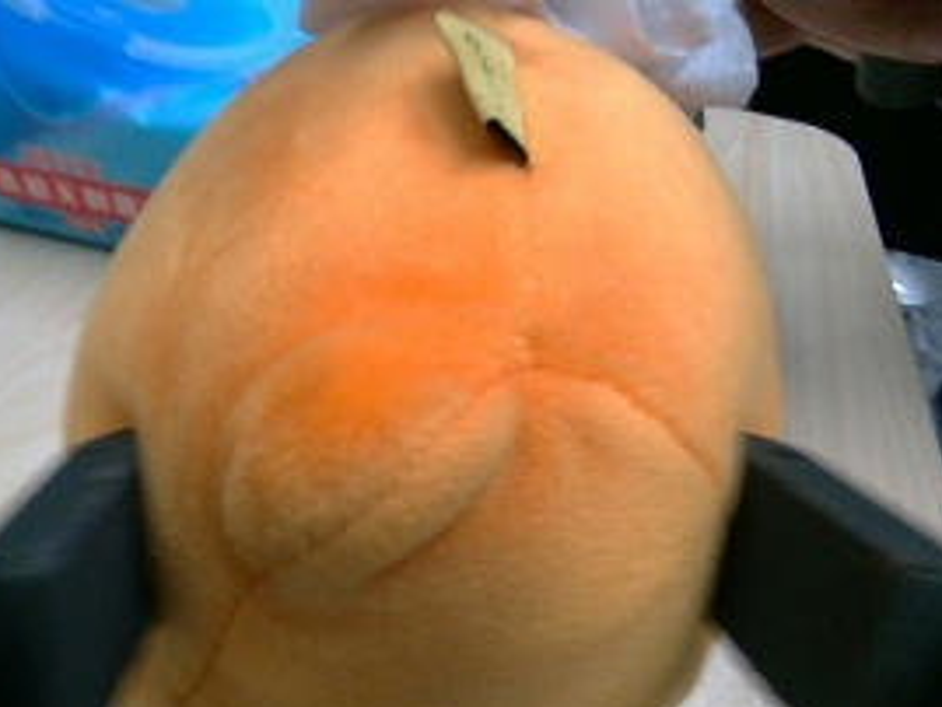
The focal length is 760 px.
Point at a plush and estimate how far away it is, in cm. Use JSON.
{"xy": [425, 435], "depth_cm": 6.7}
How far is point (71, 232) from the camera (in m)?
0.25
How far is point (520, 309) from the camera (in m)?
0.07
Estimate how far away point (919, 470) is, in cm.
21.7
